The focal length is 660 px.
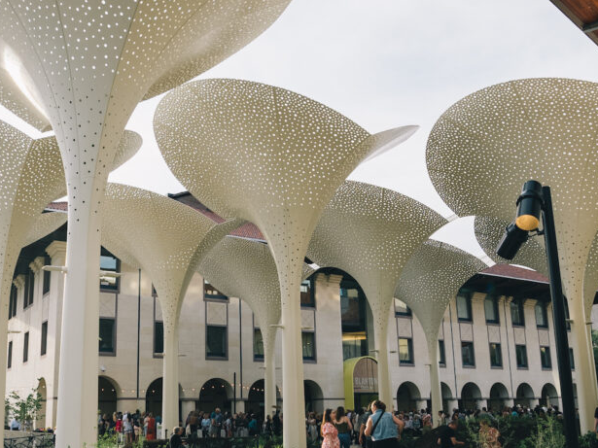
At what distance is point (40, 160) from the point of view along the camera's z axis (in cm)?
1334

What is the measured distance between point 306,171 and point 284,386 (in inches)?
184

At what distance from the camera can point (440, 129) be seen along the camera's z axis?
1718cm

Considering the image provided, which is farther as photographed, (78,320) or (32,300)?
(32,300)

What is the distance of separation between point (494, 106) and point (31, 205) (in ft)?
34.8

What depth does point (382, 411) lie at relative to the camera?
930 cm

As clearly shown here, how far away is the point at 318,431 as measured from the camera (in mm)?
22340

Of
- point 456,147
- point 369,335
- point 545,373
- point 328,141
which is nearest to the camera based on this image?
point 328,141

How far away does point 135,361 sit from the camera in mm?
26628

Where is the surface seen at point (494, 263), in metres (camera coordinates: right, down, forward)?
(9.56, 1.96, 33.11)

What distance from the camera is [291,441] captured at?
1366 centimetres

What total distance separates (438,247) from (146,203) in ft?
37.2

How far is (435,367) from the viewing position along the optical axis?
25269 millimetres

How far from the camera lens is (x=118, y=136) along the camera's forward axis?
9567mm

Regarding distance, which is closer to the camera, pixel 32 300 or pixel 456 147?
pixel 456 147

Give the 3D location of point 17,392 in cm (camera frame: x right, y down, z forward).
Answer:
(-1356, 810, 3106)

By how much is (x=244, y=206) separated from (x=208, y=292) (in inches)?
578

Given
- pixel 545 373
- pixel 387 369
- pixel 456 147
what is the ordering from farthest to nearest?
1. pixel 545 373
2. pixel 387 369
3. pixel 456 147

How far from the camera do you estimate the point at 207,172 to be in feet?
52.1

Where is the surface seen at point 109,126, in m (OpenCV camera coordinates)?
(-2.71, -1.39, 9.34)

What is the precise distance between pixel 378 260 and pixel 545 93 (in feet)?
23.0

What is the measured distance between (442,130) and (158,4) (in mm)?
9825
